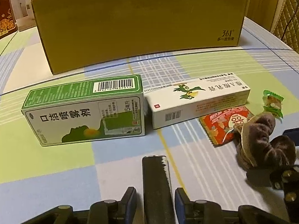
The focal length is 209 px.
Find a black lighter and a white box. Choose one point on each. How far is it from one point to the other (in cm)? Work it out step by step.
Black lighter: at (157, 193), depth ≈ 15.8 cm
White box: at (196, 100), depth ≈ 21.3 cm
Gap in the image plane ≈ 9.2 cm
Depth gap = 21.3 - 15.8 = 5.5 cm
Total distance = sqrt(gap in the image plane^2 + depth gap^2) = sqrt(9.2^2 + 5.5^2) = 10.7 cm
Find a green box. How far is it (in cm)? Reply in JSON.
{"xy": [86, 112], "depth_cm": 18.0}
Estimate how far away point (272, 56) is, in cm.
34.6
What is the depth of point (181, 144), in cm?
21.0
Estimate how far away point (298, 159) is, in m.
0.20
